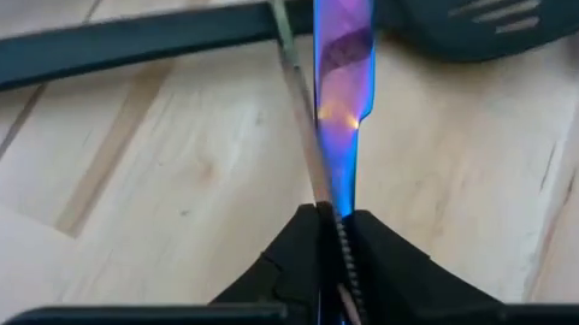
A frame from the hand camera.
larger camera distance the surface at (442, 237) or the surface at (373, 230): The surface at (442, 237)
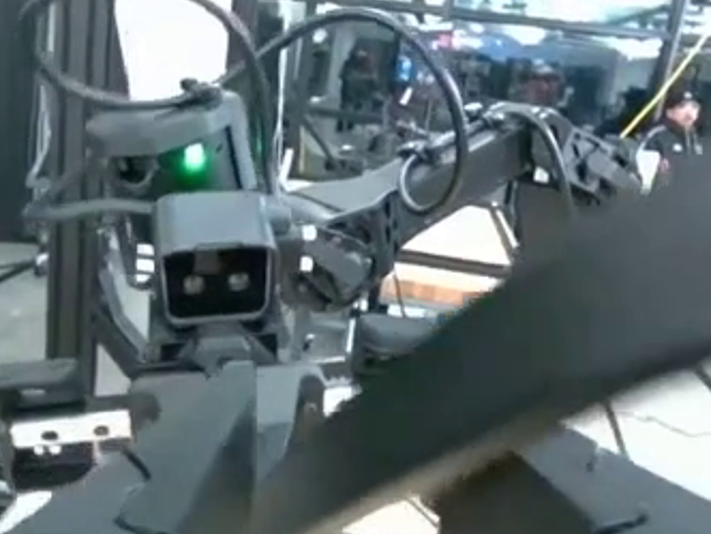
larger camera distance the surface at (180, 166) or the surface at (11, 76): The surface at (11, 76)
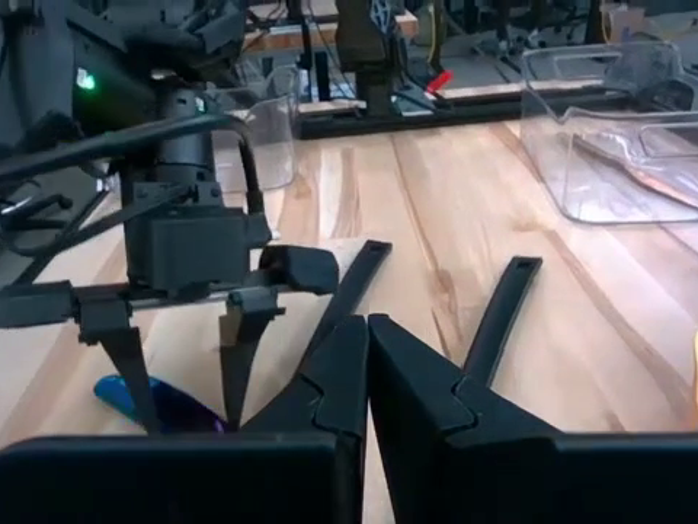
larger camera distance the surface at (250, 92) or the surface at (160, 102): The surface at (250, 92)
